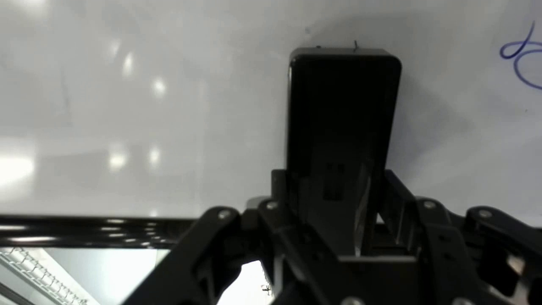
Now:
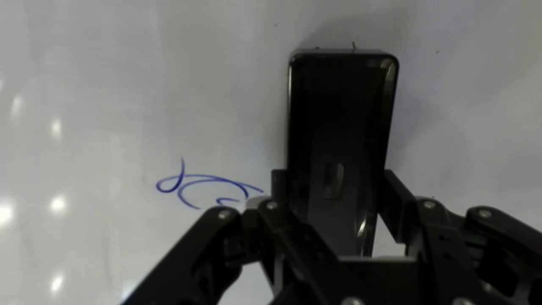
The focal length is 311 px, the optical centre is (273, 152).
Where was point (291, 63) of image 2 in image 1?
moved
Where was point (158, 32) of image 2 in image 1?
out of view
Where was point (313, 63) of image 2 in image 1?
moved
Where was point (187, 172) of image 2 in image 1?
[533, 38]
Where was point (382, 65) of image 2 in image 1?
moved
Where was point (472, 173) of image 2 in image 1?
out of view
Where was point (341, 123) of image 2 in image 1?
moved
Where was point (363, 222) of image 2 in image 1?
moved
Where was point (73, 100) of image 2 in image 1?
out of view
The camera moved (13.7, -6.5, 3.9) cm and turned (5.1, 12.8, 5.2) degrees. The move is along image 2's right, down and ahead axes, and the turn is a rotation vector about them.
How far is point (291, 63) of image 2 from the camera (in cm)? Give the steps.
Same point in image 1: it moved, so can't triangulate
Depth by eye ≈ 13.3 cm
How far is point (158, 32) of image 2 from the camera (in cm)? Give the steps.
Same point in image 1: out of view, so can't triangulate
Depth by eye ≈ 13.4 cm
